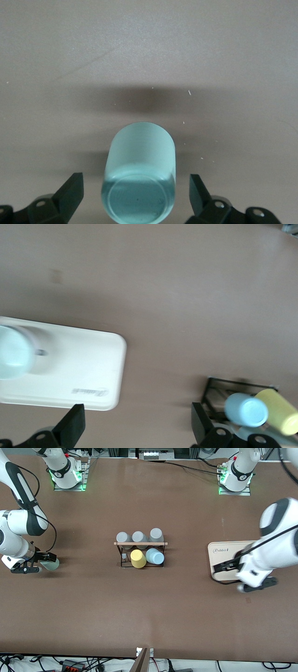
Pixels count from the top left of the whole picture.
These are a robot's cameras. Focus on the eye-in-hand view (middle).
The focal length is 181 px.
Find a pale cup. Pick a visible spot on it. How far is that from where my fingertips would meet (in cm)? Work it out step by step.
Where the fingertips would meet: at (139, 406), depth ~ 16.4 cm
Pale cup: at (14, 353), depth ~ 41.2 cm
Ahead = object depth - fingertip depth = 41.2 - 16.4 = 24.8 cm
Right of the fingertips ~ -30.4 cm
Down from the fingertips ~ -2.8 cm
Total distance = sqrt(ahead**2 + right**2 + down**2) = sqrt(24.8**2 + (-30.4)**2 + (-2.8)**2) = 39.3 cm
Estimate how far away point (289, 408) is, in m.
0.404
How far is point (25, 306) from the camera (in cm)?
41.0
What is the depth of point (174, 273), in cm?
43.2
